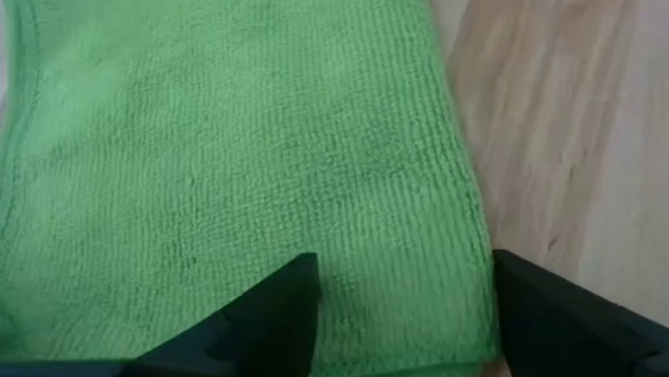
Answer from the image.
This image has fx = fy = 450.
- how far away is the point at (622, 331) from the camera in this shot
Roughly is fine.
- approximately 6 centimeters
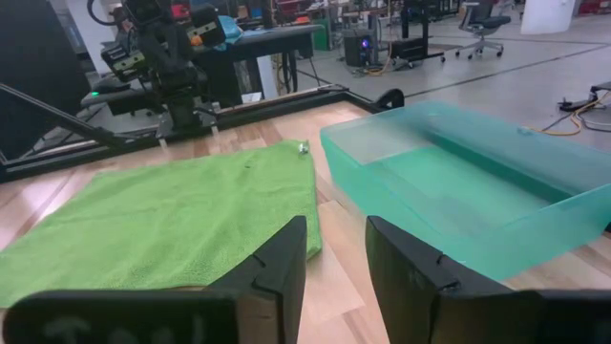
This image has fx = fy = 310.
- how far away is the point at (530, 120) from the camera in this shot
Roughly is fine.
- approximately 251 centimeters
